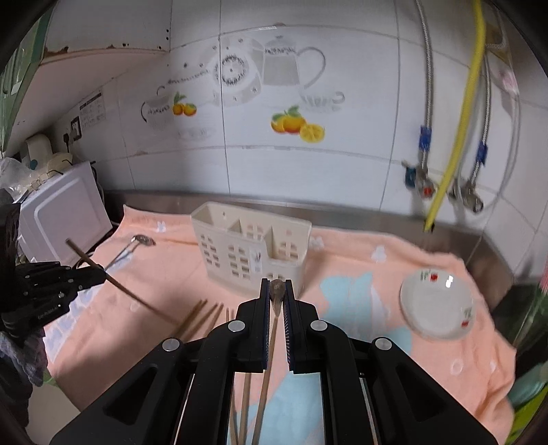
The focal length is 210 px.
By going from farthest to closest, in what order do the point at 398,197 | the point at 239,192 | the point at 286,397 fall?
the point at 239,192
the point at 398,197
the point at 286,397

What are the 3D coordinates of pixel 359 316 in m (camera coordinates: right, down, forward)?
(0.152, 0.149, 0.333)

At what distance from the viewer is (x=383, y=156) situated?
0.339 meters

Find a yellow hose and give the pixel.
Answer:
[461,137]

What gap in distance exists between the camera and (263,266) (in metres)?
0.314

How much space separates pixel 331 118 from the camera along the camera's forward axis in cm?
32.5

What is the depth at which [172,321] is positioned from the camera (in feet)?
1.056

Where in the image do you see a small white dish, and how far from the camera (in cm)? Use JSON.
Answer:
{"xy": [437, 305], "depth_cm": 31.2}

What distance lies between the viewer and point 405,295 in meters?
0.331

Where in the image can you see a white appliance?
(62, 212)

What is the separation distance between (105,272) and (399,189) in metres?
0.502

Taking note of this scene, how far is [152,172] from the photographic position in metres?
0.483

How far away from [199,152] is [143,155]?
7.33 inches

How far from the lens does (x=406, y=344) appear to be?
0.883 ft

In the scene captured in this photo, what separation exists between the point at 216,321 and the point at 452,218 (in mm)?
541

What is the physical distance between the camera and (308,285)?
39.7 cm

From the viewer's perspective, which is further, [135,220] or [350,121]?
[135,220]

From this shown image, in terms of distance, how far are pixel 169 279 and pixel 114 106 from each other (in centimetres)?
50.1

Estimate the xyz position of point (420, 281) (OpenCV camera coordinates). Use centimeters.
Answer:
(30.7, 10.2, 35.6)
